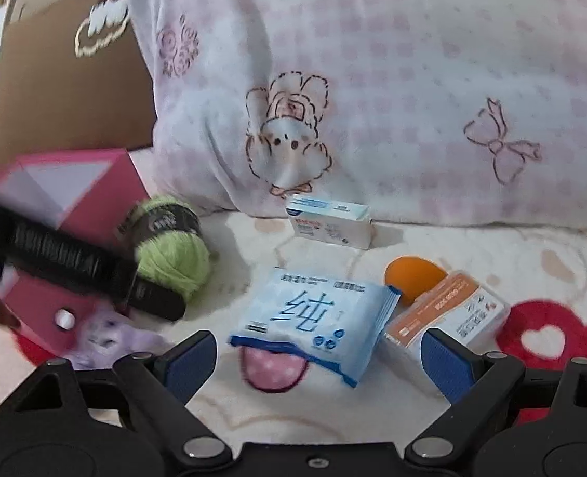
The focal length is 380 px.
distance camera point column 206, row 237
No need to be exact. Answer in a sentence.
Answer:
The z-distance from the camera to point column 206, row 237 is 0.42 meters.
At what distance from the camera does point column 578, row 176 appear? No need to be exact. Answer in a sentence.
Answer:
By my estimate, point column 578, row 176 is 0.27 meters from the camera.
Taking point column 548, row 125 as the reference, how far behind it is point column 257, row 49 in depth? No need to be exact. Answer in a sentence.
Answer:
The extra depth of point column 257, row 49 over point column 548, row 125 is 0.10 meters.
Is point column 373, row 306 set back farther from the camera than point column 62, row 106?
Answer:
Nope.
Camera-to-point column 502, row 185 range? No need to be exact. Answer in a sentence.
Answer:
The distance between the lens and point column 502, row 185 is 0.31 meters.
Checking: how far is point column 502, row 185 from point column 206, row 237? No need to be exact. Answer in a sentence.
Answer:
Taking depth into account, point column 502, row 185 and point column 206, row 237 are 0.31 meters apart.
